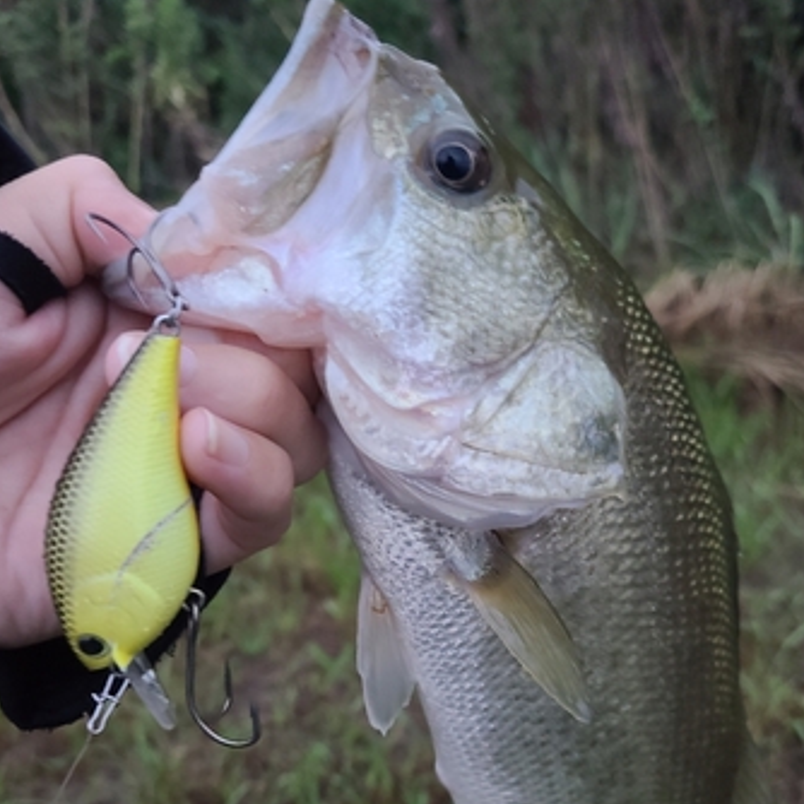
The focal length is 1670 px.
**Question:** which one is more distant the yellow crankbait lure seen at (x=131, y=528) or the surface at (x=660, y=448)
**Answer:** The surface at (x=660, y=448).

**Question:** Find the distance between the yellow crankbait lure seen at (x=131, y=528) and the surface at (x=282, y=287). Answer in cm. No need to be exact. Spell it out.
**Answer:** Five centimetres.

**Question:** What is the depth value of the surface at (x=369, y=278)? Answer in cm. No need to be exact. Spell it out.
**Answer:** Thirty-one centimetres.

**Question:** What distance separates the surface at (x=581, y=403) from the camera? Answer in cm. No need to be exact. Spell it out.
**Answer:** Thirty-three centimetres.

